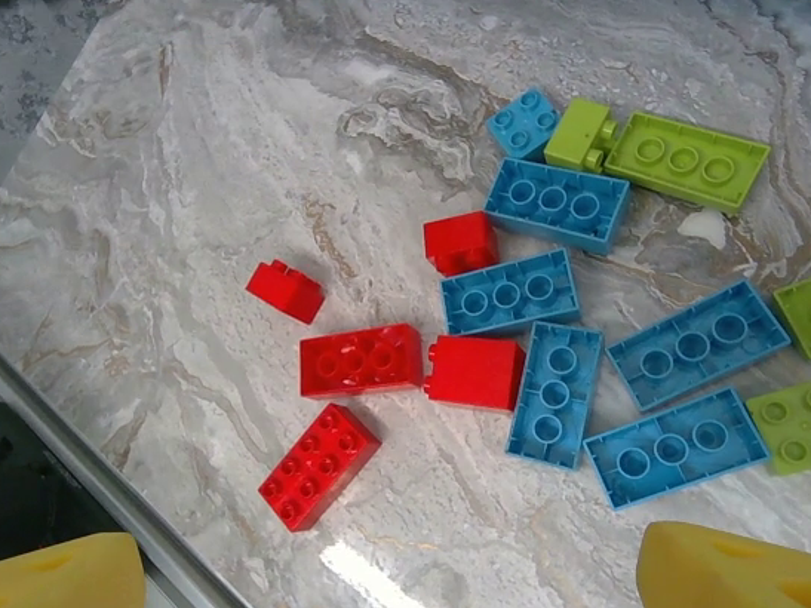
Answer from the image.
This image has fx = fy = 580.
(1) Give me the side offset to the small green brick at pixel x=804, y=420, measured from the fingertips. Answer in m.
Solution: Estimate: 0.164 meters to the right.
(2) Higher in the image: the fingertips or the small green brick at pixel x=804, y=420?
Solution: In the image, the small green brick at pixel x=804, y=420 appears higher than the fingertips.
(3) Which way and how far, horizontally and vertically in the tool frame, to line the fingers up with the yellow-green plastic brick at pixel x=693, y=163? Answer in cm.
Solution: It's 14.5 centimeters to the right and 3.0 centimeters up.
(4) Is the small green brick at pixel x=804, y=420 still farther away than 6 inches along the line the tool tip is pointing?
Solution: No.
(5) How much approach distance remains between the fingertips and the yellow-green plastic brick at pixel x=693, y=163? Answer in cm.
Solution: Close to 20.9 centimeters.
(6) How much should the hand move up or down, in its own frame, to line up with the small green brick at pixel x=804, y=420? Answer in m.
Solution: The gripper's vertical error to the small green brick at pixel x=804, y=420, expressed in its own frame, is 0.054 meters down.
